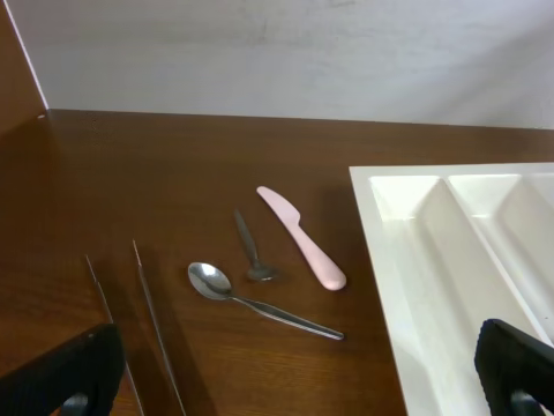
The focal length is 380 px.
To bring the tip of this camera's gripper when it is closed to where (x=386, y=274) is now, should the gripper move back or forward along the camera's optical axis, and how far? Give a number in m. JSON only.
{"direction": "forward", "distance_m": 0.167}

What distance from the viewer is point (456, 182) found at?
0.360 meters

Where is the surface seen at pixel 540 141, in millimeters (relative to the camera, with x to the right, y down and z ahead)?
(379, -95, 509)

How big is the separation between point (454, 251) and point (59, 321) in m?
0.339

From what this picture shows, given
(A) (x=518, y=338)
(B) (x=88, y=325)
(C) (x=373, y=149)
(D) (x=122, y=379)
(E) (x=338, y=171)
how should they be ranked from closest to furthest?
(A) (x=518, y=338) < (D) (x=122, y=379) < (B) (x=88, y=325) < (E) (x=338, y=171) < (C) (x=373, y=149)

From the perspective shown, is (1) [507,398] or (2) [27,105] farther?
(2) [27,105]

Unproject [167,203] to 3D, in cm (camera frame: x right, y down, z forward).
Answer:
(-12.3, -0.5, 43.6)

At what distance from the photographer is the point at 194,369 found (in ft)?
0.876

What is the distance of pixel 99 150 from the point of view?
1.819 feet

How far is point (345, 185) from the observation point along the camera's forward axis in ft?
1.463

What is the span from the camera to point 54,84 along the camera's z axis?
0.680m

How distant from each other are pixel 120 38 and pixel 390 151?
0.458m

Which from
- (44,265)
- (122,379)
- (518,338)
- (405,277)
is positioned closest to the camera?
(518,338)

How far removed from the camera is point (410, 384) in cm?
19.5

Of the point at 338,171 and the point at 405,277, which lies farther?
the point at 338,171

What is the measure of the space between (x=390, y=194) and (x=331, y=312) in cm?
14.5

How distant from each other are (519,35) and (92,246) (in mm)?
588

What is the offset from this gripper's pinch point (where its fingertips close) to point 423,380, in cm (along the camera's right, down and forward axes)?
(7.3, 5.9, 10.1)

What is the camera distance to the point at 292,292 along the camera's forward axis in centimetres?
31.8

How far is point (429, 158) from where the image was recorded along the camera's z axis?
48.7 centimetres

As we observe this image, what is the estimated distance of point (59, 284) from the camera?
13.49 inches

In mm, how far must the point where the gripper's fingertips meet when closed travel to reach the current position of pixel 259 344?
197

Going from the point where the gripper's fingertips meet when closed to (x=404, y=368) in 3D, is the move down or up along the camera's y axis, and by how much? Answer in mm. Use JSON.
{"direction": "down", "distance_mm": 55}

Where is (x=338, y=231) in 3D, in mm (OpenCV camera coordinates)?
(64, 24, 379)

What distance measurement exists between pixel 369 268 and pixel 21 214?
0.385 metres

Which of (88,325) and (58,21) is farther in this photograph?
(58,21)

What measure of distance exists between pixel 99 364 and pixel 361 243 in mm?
301
